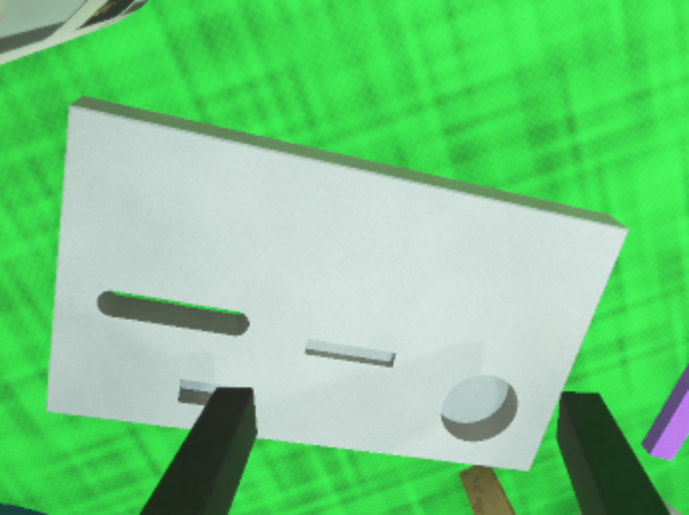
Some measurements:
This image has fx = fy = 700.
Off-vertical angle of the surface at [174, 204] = 90 deg
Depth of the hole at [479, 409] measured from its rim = 1 centimetre
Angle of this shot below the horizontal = 68 deg
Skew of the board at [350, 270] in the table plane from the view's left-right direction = 13 deg
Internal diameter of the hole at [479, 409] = 2 centimetres
